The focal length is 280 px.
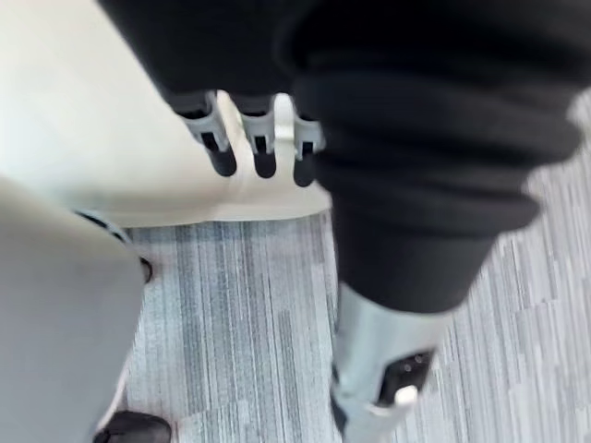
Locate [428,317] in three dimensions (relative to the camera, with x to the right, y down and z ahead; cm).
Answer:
(3.7, 2.6, 8.3)

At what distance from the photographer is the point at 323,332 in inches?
24.99

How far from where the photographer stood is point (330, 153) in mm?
73

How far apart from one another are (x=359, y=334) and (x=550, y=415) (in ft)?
4.25

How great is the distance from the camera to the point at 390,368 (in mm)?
89

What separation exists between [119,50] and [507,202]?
22.2 cm

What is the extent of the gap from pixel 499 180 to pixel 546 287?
4.026 ft

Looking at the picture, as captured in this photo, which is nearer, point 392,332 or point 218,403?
point 392,332

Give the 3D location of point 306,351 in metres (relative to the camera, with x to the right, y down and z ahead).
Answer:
(0.007, 0.267, 0.615)

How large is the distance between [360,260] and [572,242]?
140.1 cm

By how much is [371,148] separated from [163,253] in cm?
55.0

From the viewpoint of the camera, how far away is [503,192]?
0.217 feet

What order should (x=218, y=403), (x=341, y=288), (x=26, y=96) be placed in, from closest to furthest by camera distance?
(x=341, y=288) < (x=26, y=96) < (x=218, y=403)

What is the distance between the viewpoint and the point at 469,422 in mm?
787

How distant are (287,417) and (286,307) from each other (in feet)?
0.74

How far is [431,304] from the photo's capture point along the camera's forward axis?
0.08 metres

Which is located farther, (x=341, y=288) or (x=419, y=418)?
(x=419, y=418)

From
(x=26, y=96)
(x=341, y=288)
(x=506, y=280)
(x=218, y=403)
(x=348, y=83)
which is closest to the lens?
(x=348, y=83)

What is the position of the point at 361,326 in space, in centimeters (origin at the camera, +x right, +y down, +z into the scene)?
(1.8, 3.0, 8.8)

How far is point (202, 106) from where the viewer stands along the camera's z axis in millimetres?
101

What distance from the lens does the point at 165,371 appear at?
518mm

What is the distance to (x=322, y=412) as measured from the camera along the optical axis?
62.2cm

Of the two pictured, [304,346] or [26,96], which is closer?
[26,96]
